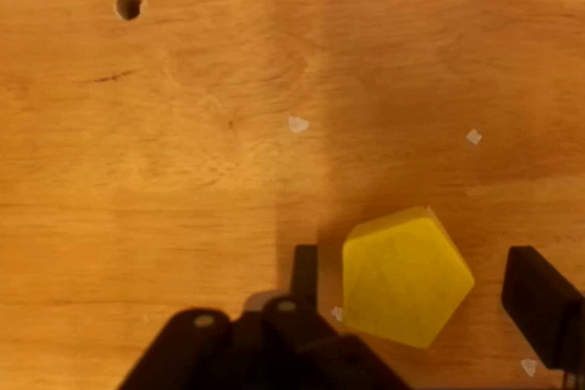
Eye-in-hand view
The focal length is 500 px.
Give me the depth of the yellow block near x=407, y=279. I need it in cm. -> 16.7cm.
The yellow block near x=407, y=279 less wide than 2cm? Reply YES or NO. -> NO.
